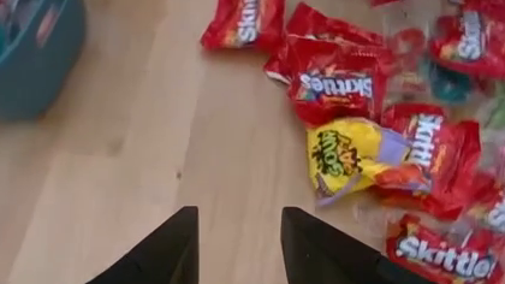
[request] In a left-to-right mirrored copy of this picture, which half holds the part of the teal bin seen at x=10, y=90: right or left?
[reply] right
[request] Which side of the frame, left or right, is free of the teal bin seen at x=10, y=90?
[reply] right
